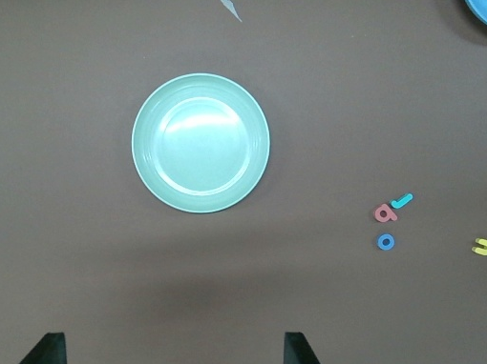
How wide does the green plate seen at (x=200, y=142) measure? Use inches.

7.7 inches

